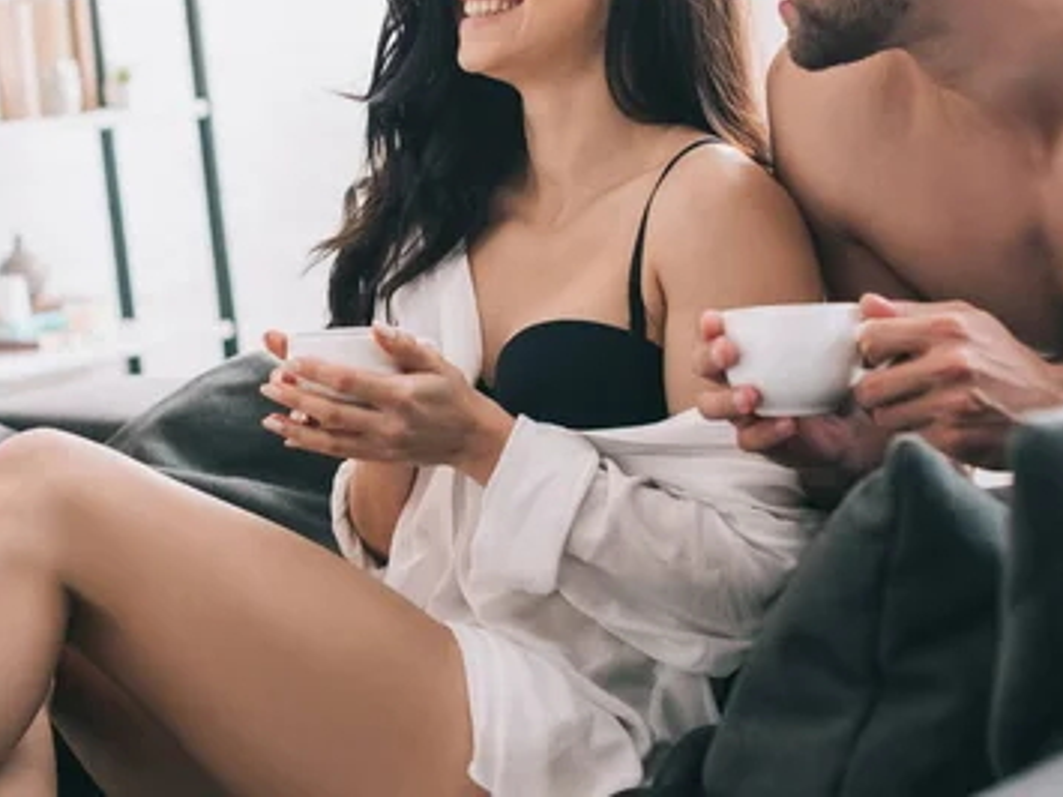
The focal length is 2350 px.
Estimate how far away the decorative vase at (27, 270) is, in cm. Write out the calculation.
Endpoints: (0, 260), (45, 300)
True size ≈ 11.1 cm
Size in the image = sqrt((45 - 0)^2 + (300 - 260)^2) = 60 px
Depth = focal length * true size / size in the image = 2350 * 11.1 / 60 = 434.8 cm
